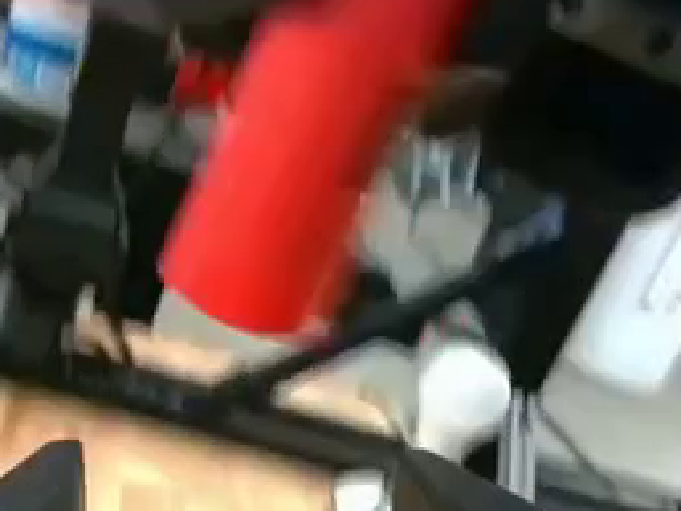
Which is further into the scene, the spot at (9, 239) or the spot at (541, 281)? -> the spot at (541, 281)
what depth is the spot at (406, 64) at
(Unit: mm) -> about 92 millimeters
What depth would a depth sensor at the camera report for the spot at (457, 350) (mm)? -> about 579 millimeters
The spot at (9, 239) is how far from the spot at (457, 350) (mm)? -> about 308 millimeters
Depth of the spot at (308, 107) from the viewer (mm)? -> about 90 millimeters
